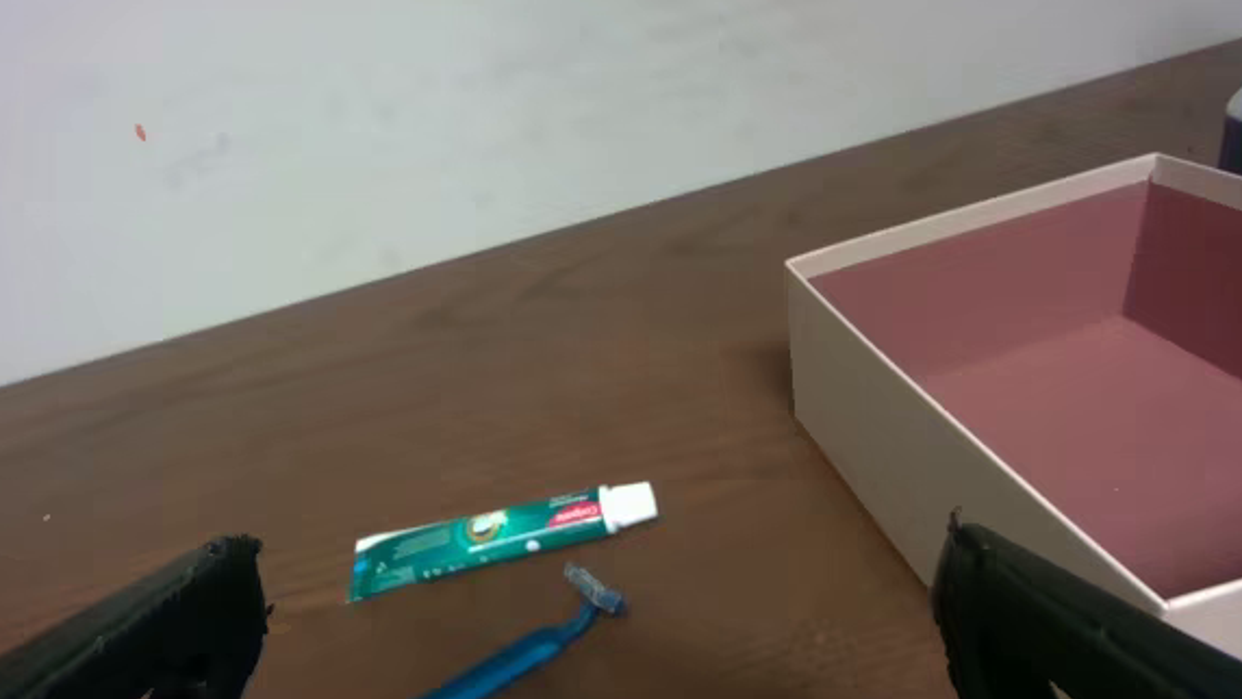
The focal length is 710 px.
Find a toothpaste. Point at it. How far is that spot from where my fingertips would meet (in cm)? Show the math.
Where the fingertips would meet: at (578, 565), depth ≈ 9.5 cm
Toothpaste: at (417, 554), depth ≈ 32.1 cm
Ahead = object depth - fingertip depth = 32.1 - 9.5 = 22.6 cm
Right of the fingertips ≈ -7.5 cm
Down from the fingertips ≈ 7.5 cm
Distance = √(ahead² + right² + down²) = √(22.6² + (-7.5)² + 7.5²) = 25.0 cm
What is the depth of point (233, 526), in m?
0.377
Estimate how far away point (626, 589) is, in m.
0.295
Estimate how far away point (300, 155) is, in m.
0.549
